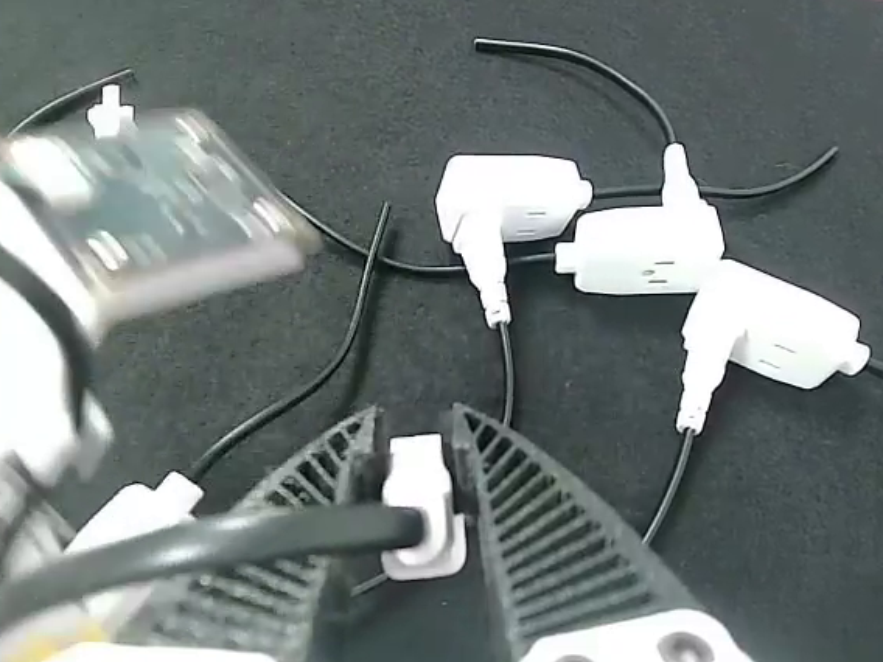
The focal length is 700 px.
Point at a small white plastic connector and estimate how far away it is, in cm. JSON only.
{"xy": [635, 249], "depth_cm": 24.1}
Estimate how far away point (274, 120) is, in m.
0.30
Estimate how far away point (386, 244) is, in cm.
26.8
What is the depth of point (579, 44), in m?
0.33
